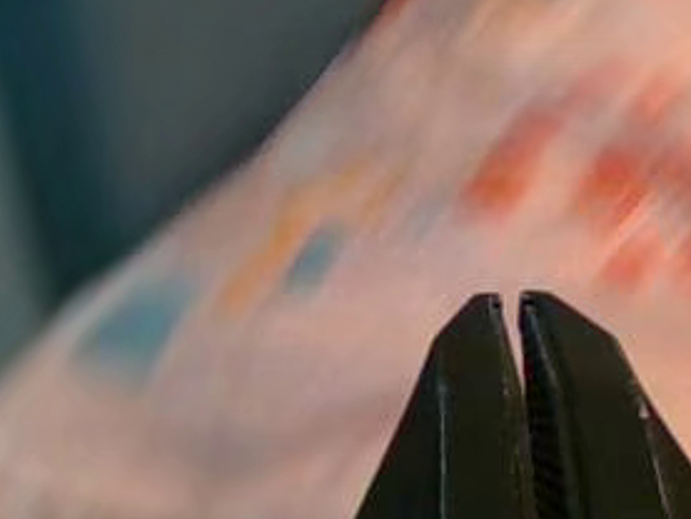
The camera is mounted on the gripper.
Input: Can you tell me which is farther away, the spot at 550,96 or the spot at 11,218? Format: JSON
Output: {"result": "spot at 11,218"}
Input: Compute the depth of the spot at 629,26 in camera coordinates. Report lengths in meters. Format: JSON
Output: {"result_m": 0.510}
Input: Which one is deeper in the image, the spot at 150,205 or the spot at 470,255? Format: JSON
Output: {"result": "spot at 150,205"}
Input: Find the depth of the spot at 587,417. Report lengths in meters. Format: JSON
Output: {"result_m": 0.086}
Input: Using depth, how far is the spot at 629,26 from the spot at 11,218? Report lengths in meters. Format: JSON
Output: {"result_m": 0.343}
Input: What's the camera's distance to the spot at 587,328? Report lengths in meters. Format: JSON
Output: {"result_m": 0.099}
